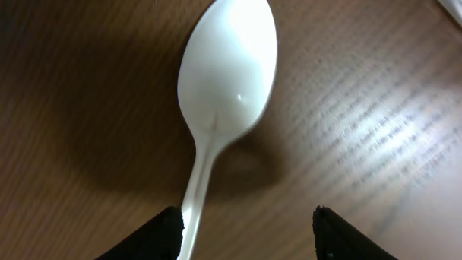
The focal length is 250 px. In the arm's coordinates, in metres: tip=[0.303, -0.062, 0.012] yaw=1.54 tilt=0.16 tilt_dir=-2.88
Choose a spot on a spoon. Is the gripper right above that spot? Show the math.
Spoon: at (229, 65)
Where the gripper would land: (245, 186)
Offset right in the picture ≈ -0.007 m
Offset up in the picture ≈ 0.057 m
Picture right, in the arm's axes = (cos(yaw), sin(yaw)) = (cos(1.54), sin(1.54)) = (0.031, 1.000)
Picture up, in the arm's axes = (-sin(yaw), cos(yaw)) = (-1.000, 0.031)
Move = offset right × picture right + offset up × picture up = -0.007 × (0.031, 1.000) + 0.057 × (-1.000, 0.031) = (-0.057, -0.005) m
Goal = tip + move = (0.303, -0.062) + (-0.057, -0.005) = (0.246, -0.067) m
Length of the move = √((-0.057)² + (-0.005)²) = 0.057 m
Lined up (within 0.02 m)? 0.057 ≥ 0.02, so no
